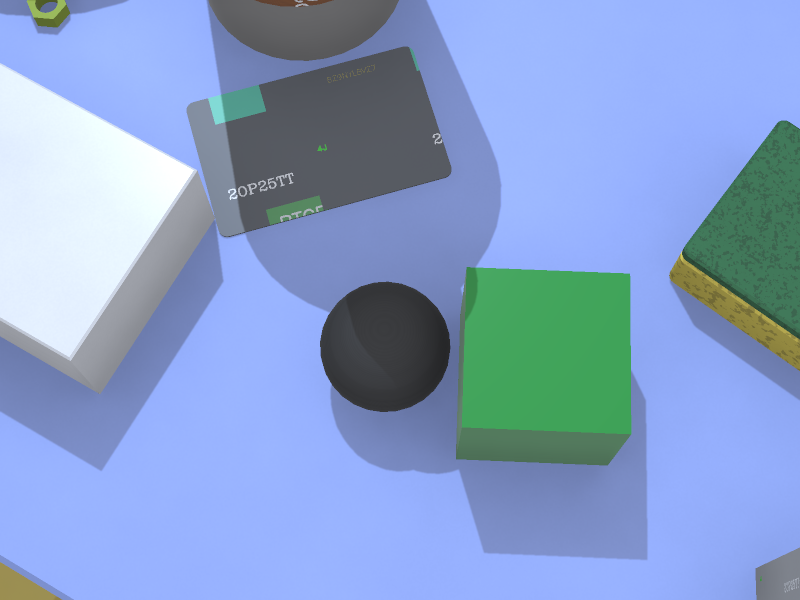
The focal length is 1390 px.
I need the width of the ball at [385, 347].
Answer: 4.2 cm
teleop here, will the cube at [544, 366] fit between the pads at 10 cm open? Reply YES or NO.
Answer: YES
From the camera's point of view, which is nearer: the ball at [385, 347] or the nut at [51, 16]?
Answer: The ball
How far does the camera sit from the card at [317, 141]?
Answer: 50.2 cm
